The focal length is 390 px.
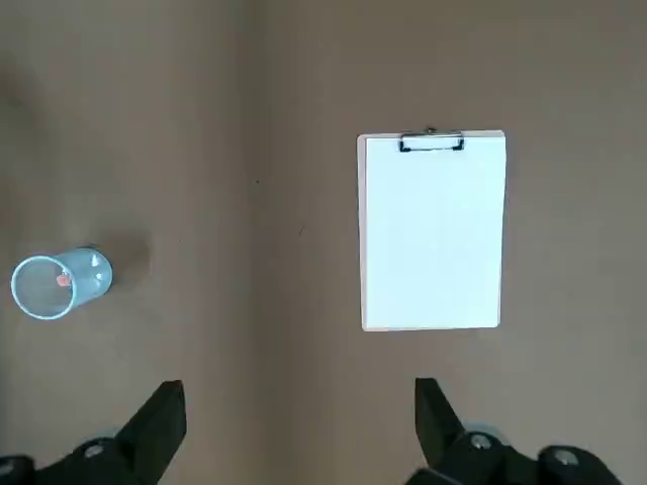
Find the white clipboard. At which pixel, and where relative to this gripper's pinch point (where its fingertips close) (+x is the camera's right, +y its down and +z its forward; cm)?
(432, 232), offset (17.5, -7.2, 45.3)

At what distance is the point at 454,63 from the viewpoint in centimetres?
57.3

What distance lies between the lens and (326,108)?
0.585 metres

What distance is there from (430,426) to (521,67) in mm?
612

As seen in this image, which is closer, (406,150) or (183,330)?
(406,150)

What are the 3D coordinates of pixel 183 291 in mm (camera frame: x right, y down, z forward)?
(-227, 76, 627)

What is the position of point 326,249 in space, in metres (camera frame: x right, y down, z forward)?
(0.002, 0.008, 0.614)

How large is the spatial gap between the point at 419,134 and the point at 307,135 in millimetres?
167

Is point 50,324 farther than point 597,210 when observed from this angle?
Yes

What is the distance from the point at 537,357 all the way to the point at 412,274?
24.9 cm

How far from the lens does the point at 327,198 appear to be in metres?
0.603

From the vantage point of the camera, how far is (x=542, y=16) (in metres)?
0.563

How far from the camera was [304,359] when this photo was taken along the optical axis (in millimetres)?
640

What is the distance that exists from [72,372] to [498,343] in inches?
27.83

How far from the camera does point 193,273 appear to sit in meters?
0.623

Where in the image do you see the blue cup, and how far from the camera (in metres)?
(56, 286), 0.582 metres

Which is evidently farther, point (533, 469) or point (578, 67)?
point (578, 67)

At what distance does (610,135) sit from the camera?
584mm

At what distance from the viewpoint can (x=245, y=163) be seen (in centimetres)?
59.8
